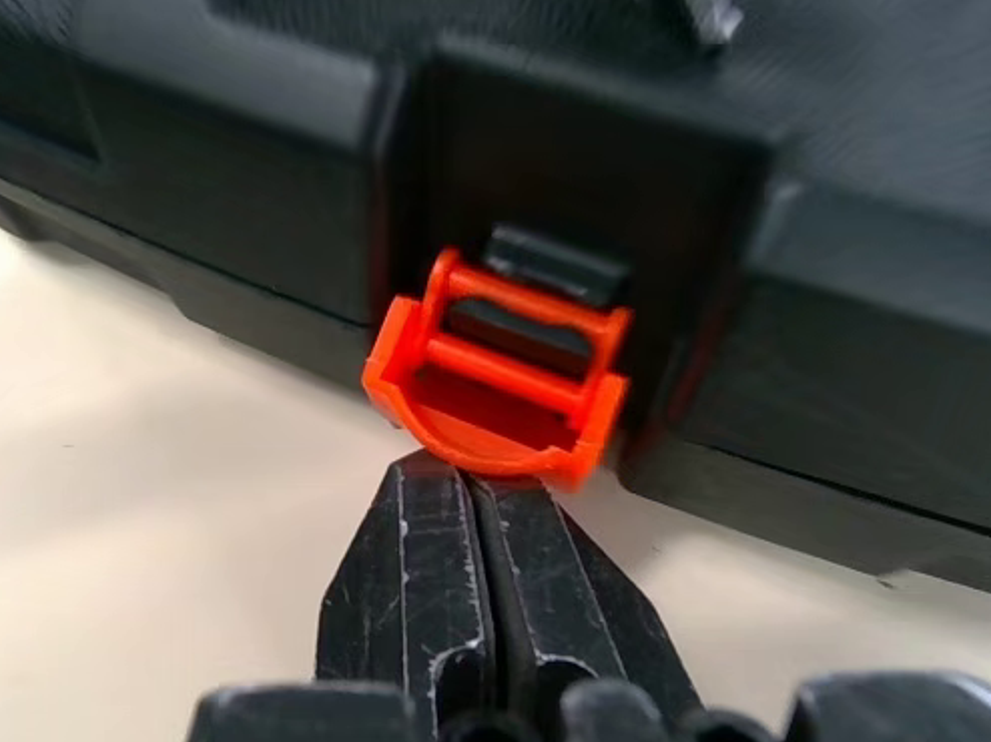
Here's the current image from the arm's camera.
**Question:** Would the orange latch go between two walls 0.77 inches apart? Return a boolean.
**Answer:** False

